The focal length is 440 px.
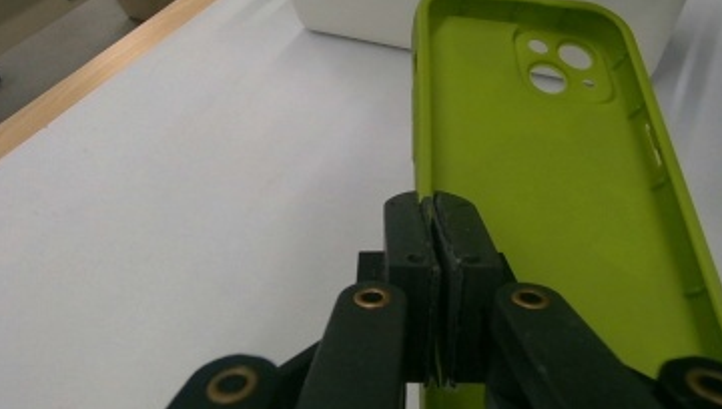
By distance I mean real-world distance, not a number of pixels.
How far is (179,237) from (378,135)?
133 mm

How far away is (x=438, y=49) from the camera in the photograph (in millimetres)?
140

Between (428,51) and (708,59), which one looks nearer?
(428,51)

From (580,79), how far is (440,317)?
10.4 centimetres

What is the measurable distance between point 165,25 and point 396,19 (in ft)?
0.965

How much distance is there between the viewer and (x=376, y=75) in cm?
31.1

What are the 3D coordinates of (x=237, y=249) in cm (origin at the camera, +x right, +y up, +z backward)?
(-6.8, -2.5, -24.3)

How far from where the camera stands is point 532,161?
0.376 ft

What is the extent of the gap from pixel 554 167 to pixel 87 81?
0.460 meters

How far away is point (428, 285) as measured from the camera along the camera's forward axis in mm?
76

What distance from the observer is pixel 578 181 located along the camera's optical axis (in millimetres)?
112

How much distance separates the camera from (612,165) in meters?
0.117

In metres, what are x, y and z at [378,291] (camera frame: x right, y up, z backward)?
(0.003, -0.015, -0.072)

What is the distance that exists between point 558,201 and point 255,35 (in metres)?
0.339

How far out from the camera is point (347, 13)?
12.53 inches

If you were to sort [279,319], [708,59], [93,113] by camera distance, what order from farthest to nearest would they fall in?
1. [93,113]
2. [708,59]
3. [279,319]

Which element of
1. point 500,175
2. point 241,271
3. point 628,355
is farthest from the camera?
point 241,271

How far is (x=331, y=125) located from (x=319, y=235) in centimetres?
8.6

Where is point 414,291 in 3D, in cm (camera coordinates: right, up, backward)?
(0.9, -1.5, -7.6)

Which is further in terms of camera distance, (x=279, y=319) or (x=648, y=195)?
(x=279, y=319)

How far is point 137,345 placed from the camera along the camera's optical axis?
0.220m

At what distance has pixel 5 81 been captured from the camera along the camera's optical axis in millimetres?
1753

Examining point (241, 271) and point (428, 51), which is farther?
point (241, 271)
